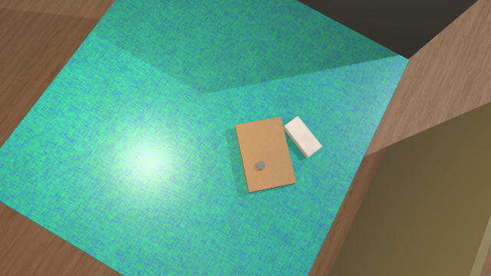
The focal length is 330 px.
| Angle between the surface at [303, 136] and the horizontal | 0° |
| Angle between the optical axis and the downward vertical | 14° |
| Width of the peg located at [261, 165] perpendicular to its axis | 2 centimeters |
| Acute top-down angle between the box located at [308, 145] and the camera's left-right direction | 53° |
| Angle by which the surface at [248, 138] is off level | 0° |
